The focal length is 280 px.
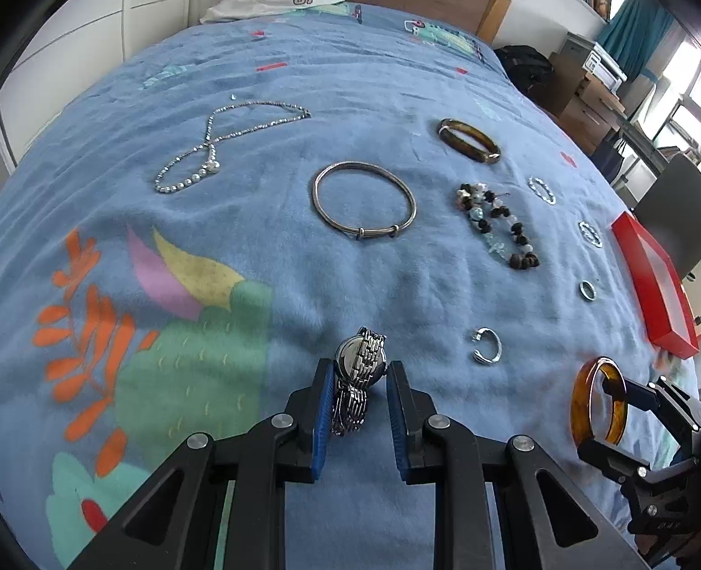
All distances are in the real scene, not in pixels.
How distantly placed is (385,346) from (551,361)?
0.382 ft

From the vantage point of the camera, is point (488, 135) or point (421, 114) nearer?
point (421, 114)

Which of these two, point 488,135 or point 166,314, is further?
point 488,135

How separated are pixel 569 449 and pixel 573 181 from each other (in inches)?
15.98

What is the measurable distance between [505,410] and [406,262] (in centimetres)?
10.3

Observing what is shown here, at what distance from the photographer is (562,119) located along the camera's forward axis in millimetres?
1100

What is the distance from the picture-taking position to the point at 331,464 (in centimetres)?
10.1

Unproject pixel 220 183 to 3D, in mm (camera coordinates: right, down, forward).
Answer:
(-85, -67, 160)

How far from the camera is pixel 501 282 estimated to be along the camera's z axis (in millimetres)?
166

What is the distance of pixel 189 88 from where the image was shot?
22.7cm

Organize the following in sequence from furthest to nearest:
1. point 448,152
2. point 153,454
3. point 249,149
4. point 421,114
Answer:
point 421,114 → point 448,152 → point 249,149 → point 153,454

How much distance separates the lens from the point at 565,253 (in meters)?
0.195

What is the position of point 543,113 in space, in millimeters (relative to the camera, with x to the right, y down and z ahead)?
(638, -585, 634)

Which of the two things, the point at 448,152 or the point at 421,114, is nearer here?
the point at 448,152

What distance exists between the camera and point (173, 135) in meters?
0.179

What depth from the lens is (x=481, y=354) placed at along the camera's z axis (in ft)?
0.457

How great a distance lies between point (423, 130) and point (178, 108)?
9.87 inches

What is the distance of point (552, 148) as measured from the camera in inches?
15.14

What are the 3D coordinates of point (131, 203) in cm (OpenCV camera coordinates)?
(-14.7, -5.6, 13.8)

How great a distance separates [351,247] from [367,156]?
90 millimetres

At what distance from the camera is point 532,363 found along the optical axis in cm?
14.1

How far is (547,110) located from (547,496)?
191.7 centimetres

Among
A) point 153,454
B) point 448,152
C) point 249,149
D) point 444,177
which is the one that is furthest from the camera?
point 448,152
